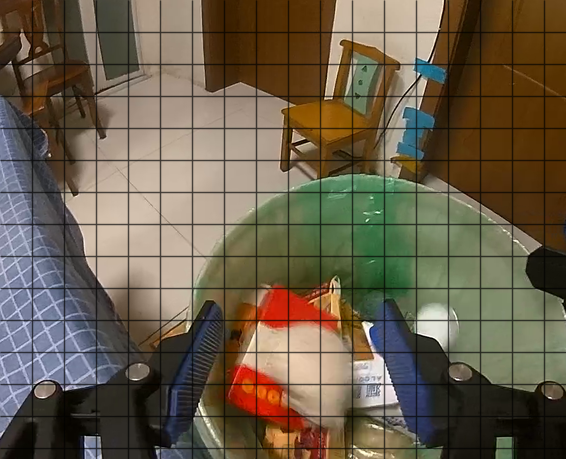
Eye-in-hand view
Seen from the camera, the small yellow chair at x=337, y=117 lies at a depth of 114.0 cm.
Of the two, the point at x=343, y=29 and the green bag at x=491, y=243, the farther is the point at x=343, y=29.
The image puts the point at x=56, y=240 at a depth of 20.1 cm.
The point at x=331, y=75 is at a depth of 121.6 cm.
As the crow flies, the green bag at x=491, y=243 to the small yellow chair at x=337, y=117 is 101.5 cm.
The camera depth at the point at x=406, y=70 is 98.6 cm.
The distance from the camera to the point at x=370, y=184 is 22.9 cm.
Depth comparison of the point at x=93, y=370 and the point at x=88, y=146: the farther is the point at x=88, y=146.
